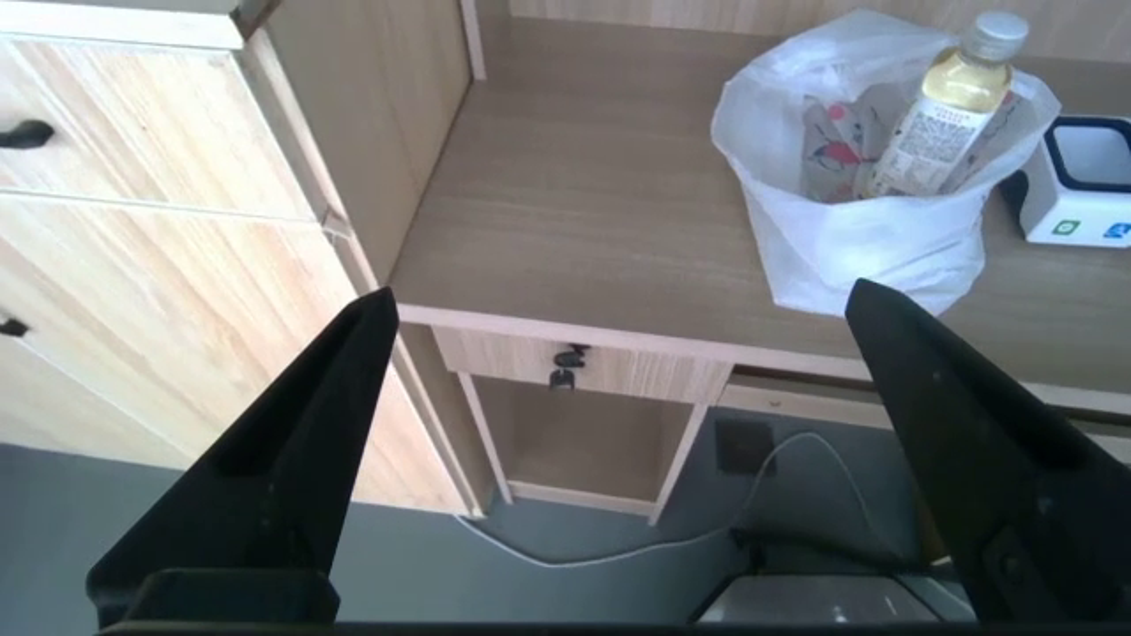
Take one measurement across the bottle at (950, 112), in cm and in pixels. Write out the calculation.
True span ≈ 5.7 cm
Endpoints: (921, 93), (980, 132)
Span in the image = √((980 - 921)² + (132 - 93)²) = 71 px
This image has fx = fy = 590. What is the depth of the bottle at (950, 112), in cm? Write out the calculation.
Distance from the camera = focal length · true span / span in the image = 590 · 5.7 / 71 = 47.4 cm
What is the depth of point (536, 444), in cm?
105.4
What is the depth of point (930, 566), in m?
1.049
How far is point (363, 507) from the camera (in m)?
1.129
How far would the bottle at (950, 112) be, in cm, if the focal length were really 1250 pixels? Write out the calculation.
Distance from the camera = focal length · true span / span in the image = 1250 · 5.7 / 71 = 100.4 cm
